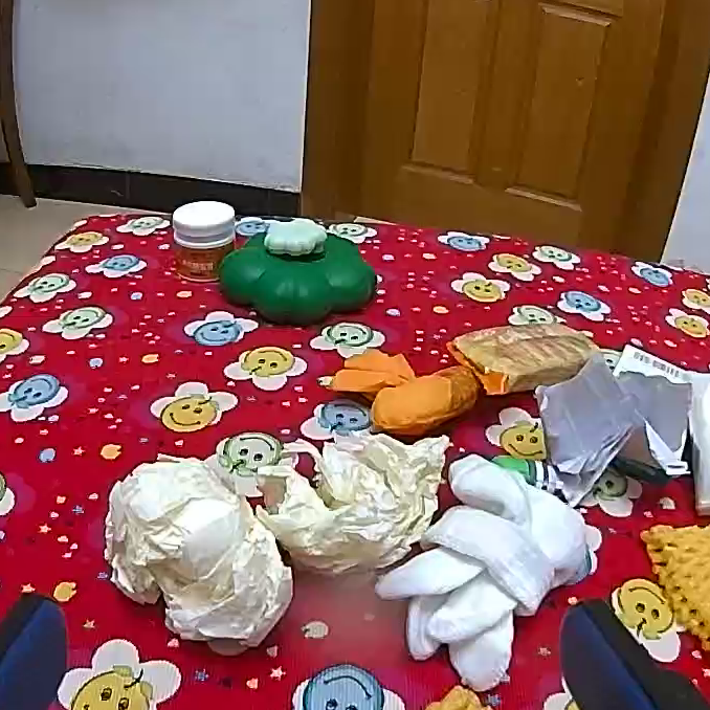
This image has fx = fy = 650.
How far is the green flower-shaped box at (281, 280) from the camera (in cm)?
39.2
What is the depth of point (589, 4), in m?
1.291
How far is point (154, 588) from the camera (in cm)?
19.8
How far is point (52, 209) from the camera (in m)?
1.905
